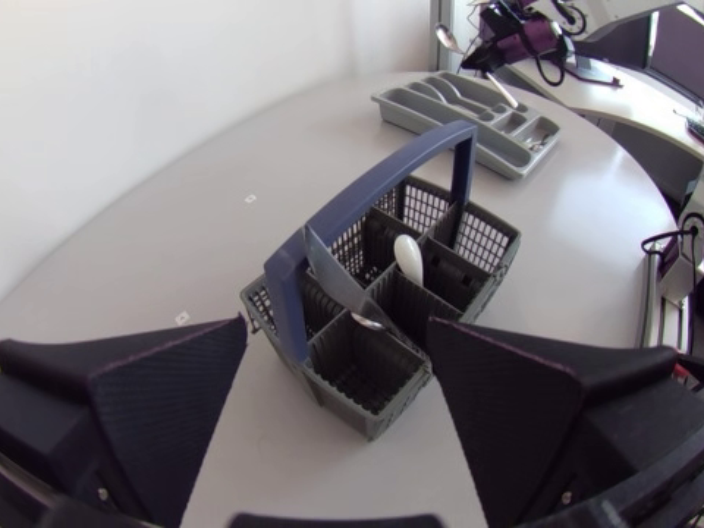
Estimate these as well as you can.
Is the basket located at x=385, y=286 out past 5 inches from the camera? yes
Which has the lower depth value, the spot at x=250, y=24 or the spot at x=330, y=13? spot at x=250, y=24
Distance of the spot at x=412, y=71 relative to the basket located at x=385, y=286 (inches)? 49.0
Next, the distance between the spot at x=563, y=94 and the spot at x=250, y=24. (Unit: inches) 38.0
Which is at a greater distance from the camera, the spot at x=270, y=123 or the spot at x=412, y=71? spot at x=412, y=71
Tell me the distance from the viewpoint to the spot at x=407, y=275. (Unit: inches) 11.1
The spot at x=563, y=94 or the spot at x=351, y=316: which one is farther away from the camera? spot at x=563, y=94
